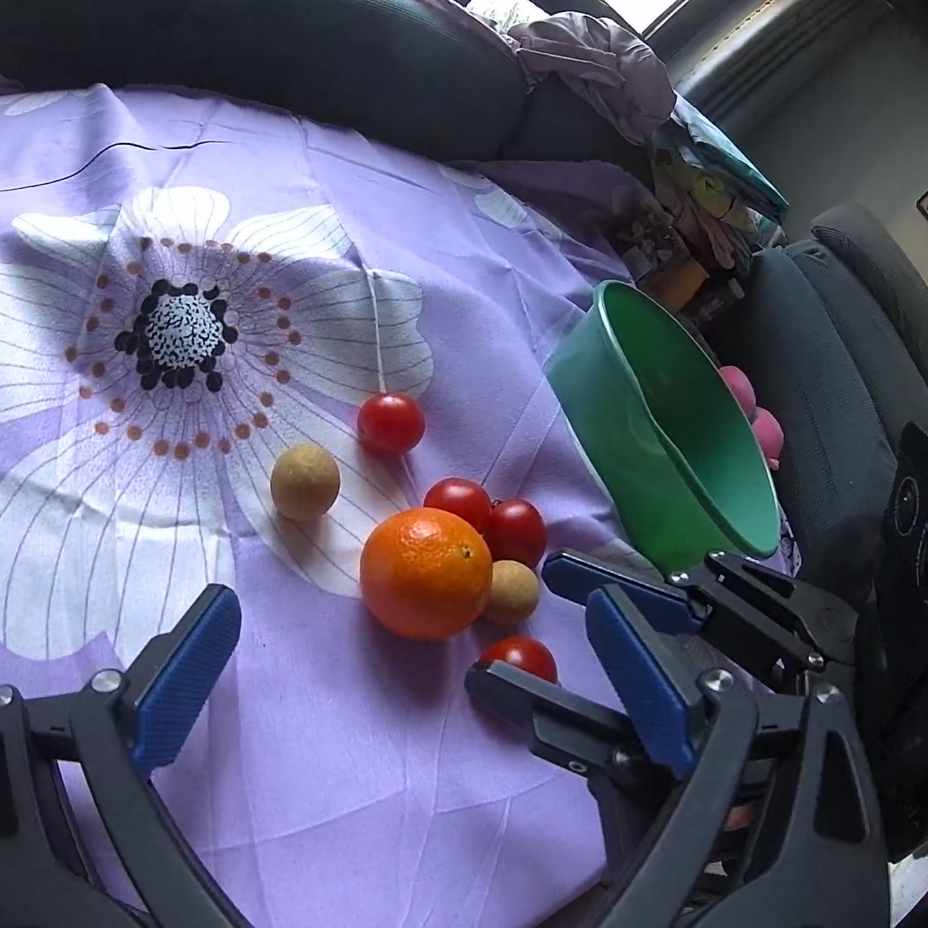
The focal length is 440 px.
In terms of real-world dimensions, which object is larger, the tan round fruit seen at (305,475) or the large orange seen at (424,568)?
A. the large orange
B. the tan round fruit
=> A
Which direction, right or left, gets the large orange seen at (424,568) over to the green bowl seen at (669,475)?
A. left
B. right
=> B
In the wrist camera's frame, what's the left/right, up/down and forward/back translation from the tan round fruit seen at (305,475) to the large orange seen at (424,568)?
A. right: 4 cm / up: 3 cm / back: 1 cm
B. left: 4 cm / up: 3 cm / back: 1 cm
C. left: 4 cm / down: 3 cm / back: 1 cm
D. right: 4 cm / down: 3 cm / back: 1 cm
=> D
